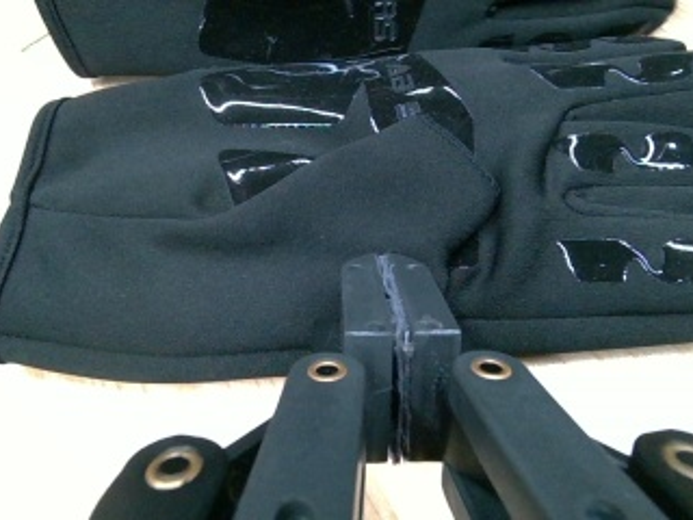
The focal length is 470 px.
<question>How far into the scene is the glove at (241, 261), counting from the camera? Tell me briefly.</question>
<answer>The glove at (241, 261) lies at roughly 0.115 metres from the camera.</answer>
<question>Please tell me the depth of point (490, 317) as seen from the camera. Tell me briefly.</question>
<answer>In this image, the depth of point (490, 317) is roughly 0.115 metres.</answer>
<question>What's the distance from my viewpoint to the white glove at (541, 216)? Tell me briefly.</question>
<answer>This photo doesn't show any white glove.</answer>
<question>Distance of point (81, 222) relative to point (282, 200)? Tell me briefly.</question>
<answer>A string stretched from point (282, 200) to point (81, 222) would measure 0.056 metres.</answer>
